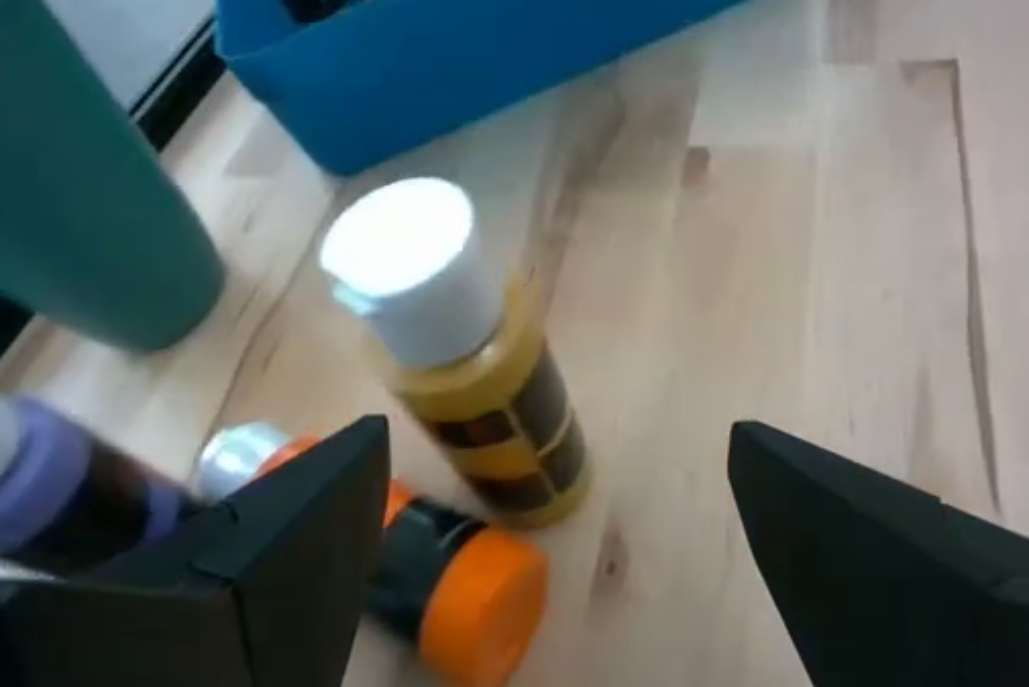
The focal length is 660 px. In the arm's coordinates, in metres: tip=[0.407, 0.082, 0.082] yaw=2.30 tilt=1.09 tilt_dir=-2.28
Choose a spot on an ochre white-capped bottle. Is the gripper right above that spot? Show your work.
Ochre white-capped bottle: pixel (465, 374)
Spot straight below the gripper: (615, 595)
Offset right in the picture: about -0.016 m
Offset up in the picture: about 0.015 m
Picture right, in the arm's axes = (cos(yaw), sin(yaw)) = (cos(2.30), sin(2.30)) = (-0.666, 0.746)
Picture up, in the arm's axes = (-sin(yaw), cos(yaw)) = (-0.746, -0.666)
Move = offset right * picture right + offset up * picture up = -0.016 * (-0.666, 0.746) + 0.015 * (-0.746, -0.666) = (-0.001, -0.022) m
Goal = tip + move = (0.407, 0.082) + (-0.001, -0.022) = (0.406, 0.060) m
Distance to move = sqrt((-0.001)^2 + (-0.022)^2) = 0.022 m
Lined up (within 0.02 m)? 0.022 >= 0.02, so no
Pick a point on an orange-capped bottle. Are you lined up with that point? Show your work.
Orange-capped bottle: pixel (457, 588)
Spot straight below the gripper: (615, 595)
Offset right in the picture: about -0.031 m
Offset up in the picture: about -0.006 m
Picture right, in the arm's axes = (cos(yaw), sin(yaw)) = (cos(2.30), sin(2.30)) = (-0.666, 0.746)
Picture up, in the arm's axes = (-sin(yaw), cos(yaw)) = (-0.746, -0.666)
Move = offset right * picture right + offset up * picture up = -0.031 * (-0.666, 0.746) + (-0.006) * (-0.746, -0.666) = (0.025, -0.019) m
Goal = tip + move = (0.407, 0.082) + (0.025, -0.019) = (0.432, 0.063) m
Distance to move = sqrt(0.025^2 + (-0.019)^2) = 0.031 m
Lined up (within 0.02 m)? 0.031 >= 0.02, so no
